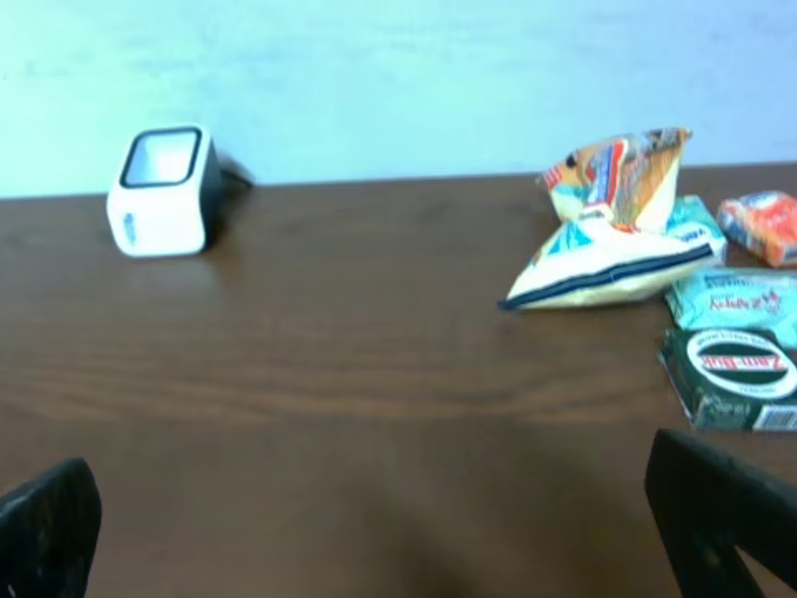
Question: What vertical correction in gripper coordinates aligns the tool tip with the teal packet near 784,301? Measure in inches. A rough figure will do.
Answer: Down 3 inches.

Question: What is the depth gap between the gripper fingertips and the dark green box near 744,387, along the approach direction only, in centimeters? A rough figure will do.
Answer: 18 centimeters.

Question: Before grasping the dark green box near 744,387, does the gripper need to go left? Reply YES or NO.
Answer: NO.

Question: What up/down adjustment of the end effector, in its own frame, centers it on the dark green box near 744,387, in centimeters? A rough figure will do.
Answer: Down 10 centimeters.

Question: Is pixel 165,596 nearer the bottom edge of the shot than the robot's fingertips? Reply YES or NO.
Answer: YES.

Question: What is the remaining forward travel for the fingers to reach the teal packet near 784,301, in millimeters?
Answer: 246 millimeters.

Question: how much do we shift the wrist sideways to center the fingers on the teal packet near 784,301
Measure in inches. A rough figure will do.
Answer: Right 11 inches.

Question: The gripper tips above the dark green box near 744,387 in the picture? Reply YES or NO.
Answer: NO.

